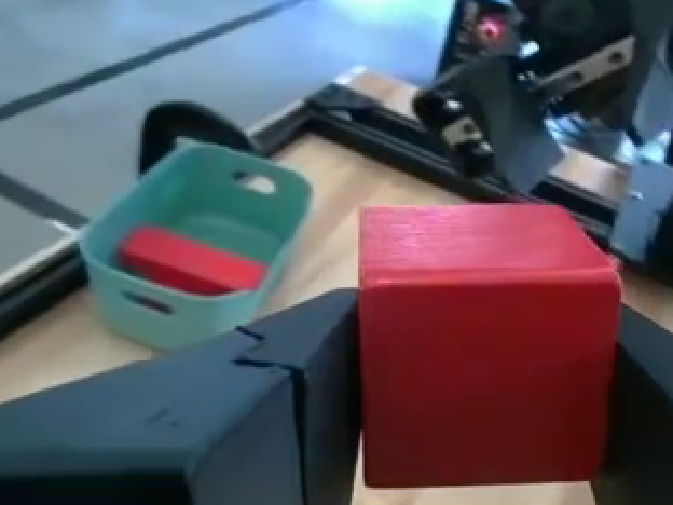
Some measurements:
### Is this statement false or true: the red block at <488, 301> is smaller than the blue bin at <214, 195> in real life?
true

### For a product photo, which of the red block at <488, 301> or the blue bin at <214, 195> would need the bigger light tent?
the blue bin

